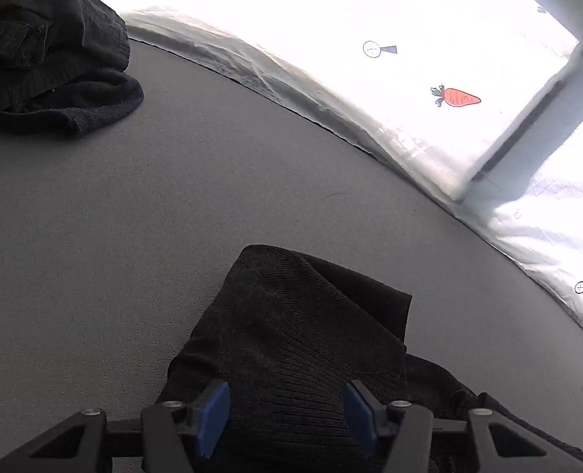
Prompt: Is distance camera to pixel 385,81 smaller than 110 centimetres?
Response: yep

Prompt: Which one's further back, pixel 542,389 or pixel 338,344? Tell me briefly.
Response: pixel 542,389

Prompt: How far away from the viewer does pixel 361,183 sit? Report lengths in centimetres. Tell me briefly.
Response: Maybe 47.8 centimetres.

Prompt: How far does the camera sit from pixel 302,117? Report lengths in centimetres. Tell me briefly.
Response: Depth: 54.8 centimetres.

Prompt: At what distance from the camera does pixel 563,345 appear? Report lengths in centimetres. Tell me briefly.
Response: About 48.1 centimetres from the camera.

